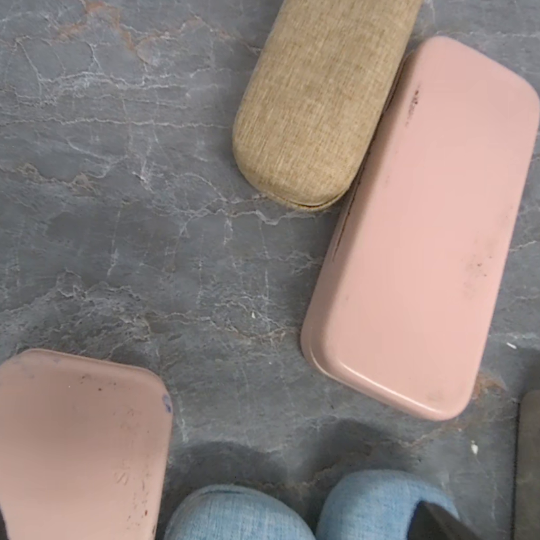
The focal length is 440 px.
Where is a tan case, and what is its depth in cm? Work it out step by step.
Position in the image: (334, 48)
Edge pixels: (274, 24), (397, 74)
Span in the image = √((397 - 274)² + (74 - 24)²) = 133 px
Physical span ≈ 5.9 cm
Distance from the camera = focal length × physical span / span in the image = 440 × 5.9 / 133 = 19.5 cm
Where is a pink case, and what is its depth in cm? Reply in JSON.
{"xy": [426, 224], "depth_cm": 19.2}
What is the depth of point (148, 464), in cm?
16.1
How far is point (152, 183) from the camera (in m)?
0.21
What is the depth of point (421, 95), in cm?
20.3
